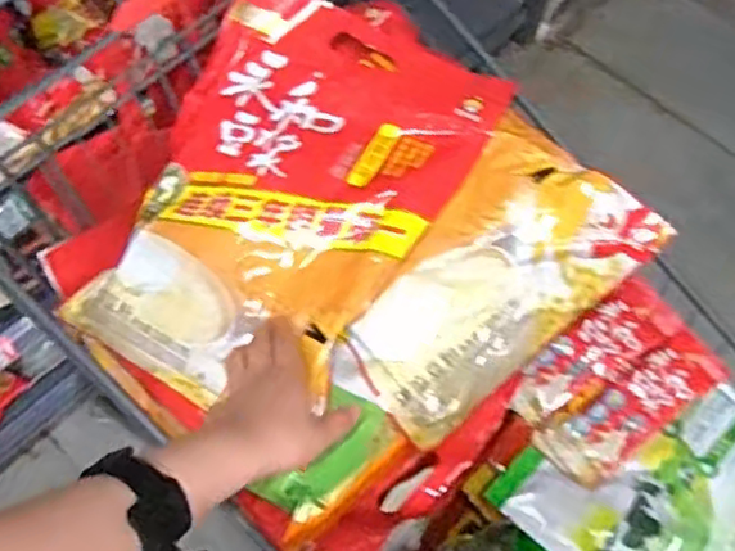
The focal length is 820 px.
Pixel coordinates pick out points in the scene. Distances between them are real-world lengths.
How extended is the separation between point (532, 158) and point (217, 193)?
264mm

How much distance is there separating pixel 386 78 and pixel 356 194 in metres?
0.124

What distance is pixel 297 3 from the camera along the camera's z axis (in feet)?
2.360

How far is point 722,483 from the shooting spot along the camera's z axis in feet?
2.256

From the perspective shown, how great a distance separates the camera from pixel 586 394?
724 mm

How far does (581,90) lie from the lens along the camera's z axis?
1800mm

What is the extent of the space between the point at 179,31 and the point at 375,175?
21.9 cm

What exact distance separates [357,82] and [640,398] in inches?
14.09

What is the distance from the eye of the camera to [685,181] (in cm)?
178.0

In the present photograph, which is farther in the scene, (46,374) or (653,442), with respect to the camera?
(46,374)

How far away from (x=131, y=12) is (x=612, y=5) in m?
1.553

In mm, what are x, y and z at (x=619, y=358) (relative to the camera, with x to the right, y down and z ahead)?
(209, 67, 730)

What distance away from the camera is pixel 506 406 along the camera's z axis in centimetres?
72.1

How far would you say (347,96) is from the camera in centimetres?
71.6

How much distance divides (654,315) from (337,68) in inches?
13.62

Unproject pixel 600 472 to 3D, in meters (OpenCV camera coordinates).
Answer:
(0.185, 0.156, 0.707)

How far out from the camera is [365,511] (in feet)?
2.278

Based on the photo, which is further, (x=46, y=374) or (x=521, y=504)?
(x=46, y=374)

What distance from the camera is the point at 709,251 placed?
5.794ft

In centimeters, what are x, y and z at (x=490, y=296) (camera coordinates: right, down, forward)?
(9.3, 1.4, 66.7)
